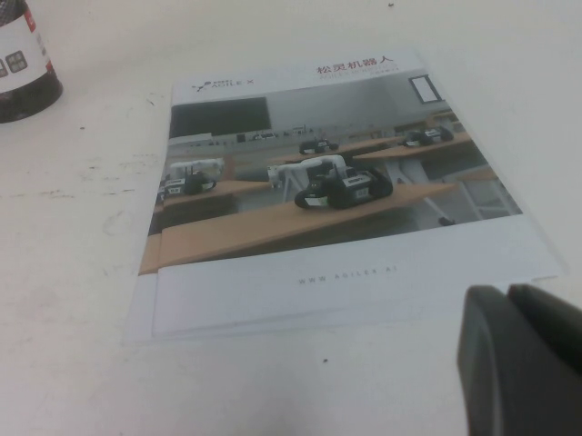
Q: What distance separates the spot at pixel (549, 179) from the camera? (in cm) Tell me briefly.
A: 34.0 centimetres or so.
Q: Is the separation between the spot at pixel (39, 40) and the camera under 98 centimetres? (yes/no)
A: Yes.
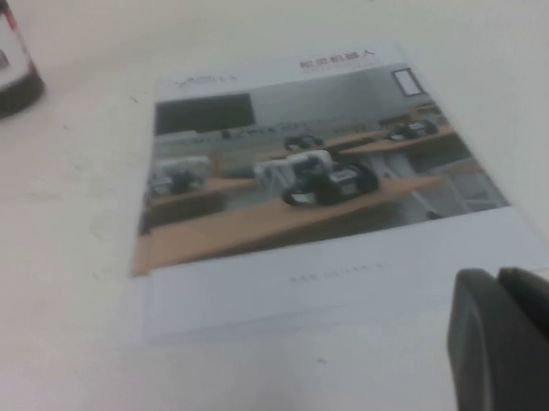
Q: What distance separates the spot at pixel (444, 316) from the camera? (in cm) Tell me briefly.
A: 27.2 centimetres or so.
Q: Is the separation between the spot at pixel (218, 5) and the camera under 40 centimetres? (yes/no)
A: No.
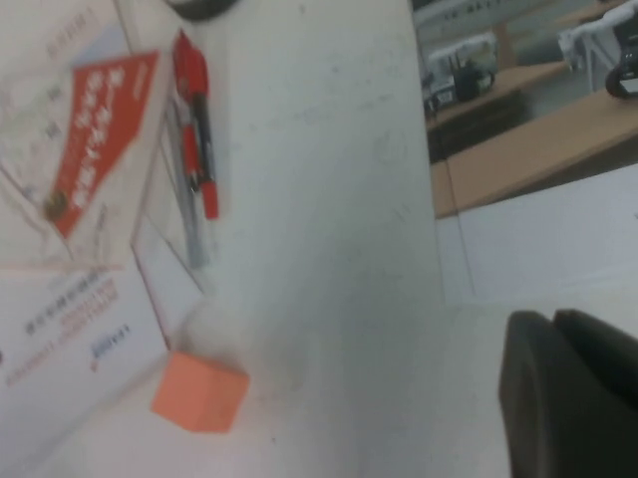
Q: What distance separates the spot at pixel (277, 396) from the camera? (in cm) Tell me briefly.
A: 35.5 centimetres or so.
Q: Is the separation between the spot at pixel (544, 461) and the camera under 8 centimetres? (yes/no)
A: Yes.
